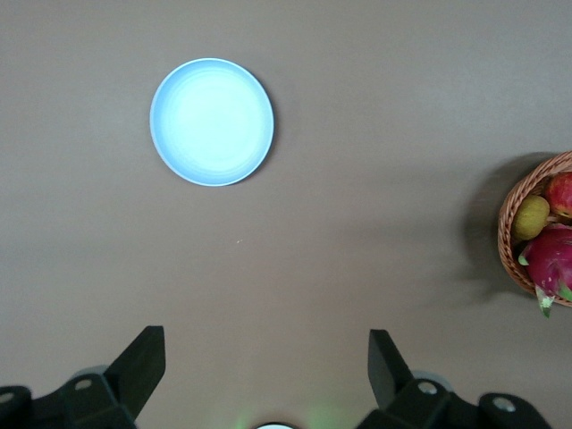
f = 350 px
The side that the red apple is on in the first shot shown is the right.
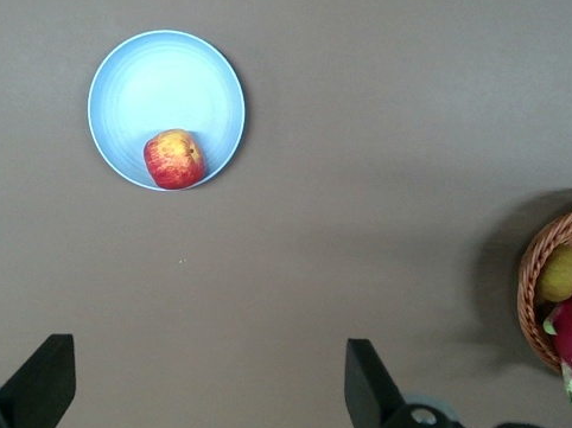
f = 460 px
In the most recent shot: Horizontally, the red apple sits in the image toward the left.
